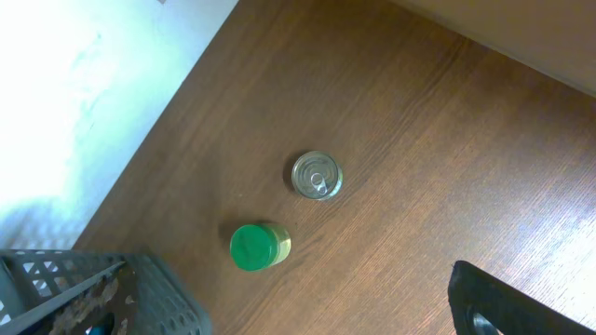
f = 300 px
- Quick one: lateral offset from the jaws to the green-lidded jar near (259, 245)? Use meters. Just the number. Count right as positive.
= -0.052
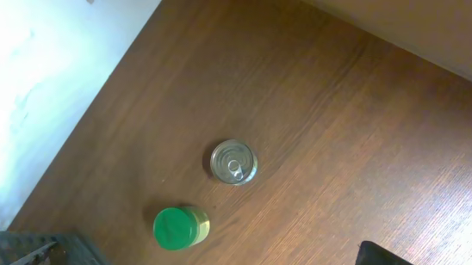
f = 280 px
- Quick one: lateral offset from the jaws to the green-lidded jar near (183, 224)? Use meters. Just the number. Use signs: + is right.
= -0.048
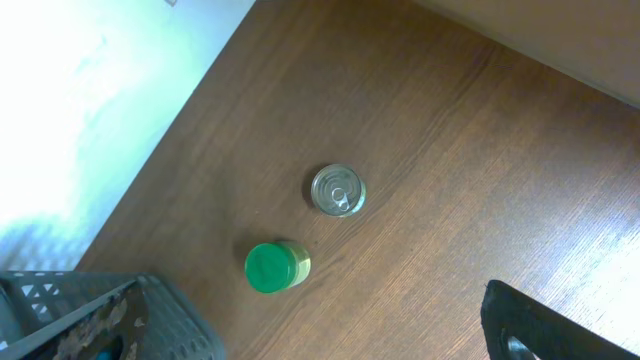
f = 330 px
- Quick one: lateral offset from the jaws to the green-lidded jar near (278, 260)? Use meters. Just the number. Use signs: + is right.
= -0.052
